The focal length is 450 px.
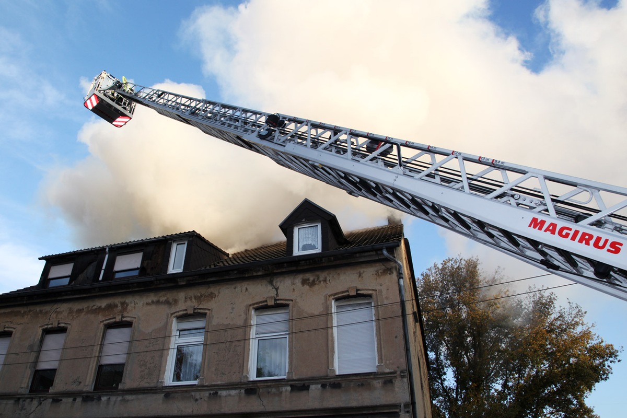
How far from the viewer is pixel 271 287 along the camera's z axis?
12.3m

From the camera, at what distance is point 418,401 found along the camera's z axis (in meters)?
10.5

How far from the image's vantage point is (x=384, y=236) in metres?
13.2

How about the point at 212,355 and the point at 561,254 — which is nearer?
the point at 561,254

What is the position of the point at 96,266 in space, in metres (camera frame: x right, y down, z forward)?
(-7.46, 1.97, 15.45)

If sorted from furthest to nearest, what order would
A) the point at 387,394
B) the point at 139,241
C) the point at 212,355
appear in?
the point at 139,241 → the point at 212,355 → the point at 387,394

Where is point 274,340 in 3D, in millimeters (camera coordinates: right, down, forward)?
(-1035, 3462, 11789)

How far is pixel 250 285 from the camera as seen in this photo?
12555mm

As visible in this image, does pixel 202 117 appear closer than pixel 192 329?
No

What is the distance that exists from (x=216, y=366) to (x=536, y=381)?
1912 cm

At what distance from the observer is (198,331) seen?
1262 cm

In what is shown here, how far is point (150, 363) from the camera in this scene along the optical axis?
488 inches

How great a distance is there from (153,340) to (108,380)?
1.73 m

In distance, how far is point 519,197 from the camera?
7.14 meters

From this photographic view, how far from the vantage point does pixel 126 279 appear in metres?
13.8

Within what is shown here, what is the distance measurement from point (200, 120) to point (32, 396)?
32.3 ft

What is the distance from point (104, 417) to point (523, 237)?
11398 mm

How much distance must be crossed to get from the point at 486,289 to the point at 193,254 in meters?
21.0

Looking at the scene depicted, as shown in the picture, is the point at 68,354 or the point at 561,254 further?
the point at 68,354

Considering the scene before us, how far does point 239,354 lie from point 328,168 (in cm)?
538

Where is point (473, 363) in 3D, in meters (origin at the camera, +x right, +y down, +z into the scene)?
(9.27, 8.96, 26.08)

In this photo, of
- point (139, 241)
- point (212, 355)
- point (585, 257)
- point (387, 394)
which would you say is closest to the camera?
point (585, 257)

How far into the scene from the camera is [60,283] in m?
15.9
